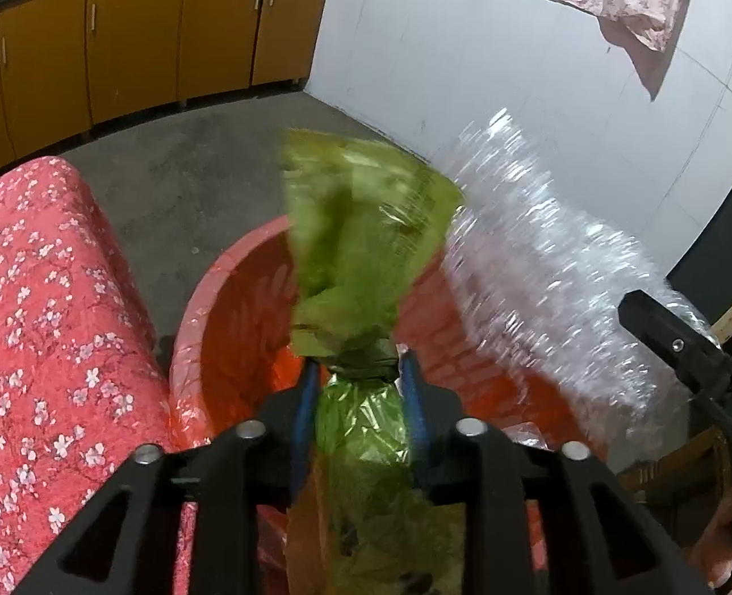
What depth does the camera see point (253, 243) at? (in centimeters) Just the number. 21.8
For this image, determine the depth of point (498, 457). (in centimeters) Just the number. 6.7
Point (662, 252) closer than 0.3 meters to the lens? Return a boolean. false
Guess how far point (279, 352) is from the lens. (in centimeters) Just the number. 27.4
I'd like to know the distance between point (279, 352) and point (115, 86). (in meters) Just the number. 1.451
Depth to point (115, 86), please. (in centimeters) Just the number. 94.7
